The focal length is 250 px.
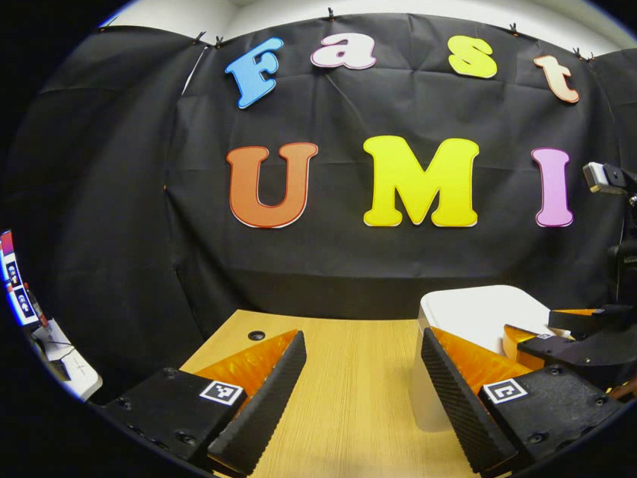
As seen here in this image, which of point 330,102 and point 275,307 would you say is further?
point 275,307

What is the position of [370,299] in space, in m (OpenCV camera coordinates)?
(0.151, 0.209, 0.702)

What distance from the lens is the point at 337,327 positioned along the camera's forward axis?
0.68m

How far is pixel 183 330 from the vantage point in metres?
0.79

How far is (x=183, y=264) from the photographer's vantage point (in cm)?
79.0

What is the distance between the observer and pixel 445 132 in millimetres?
542

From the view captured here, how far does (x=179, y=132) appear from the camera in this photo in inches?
26.76

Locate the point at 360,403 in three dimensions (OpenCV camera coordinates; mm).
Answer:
(60, 375, 376)

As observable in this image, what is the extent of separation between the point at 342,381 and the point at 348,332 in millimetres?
213

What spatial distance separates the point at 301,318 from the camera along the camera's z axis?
0.74 m

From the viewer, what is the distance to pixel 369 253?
668 millimetres

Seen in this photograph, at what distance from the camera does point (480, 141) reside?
0.52 m

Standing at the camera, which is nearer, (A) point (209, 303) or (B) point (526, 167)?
(B) point (526, 167)

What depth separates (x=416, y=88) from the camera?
533mm

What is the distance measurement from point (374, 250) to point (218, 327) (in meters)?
0.70

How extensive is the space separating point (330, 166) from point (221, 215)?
1.258 feet

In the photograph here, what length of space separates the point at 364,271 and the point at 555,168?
28.93 inches

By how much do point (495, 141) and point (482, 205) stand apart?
0.750 ft

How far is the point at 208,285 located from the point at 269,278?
0.839 ft

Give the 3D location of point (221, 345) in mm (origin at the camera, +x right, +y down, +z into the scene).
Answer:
(-284, 329, 578)

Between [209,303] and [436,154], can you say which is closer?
[436,154]
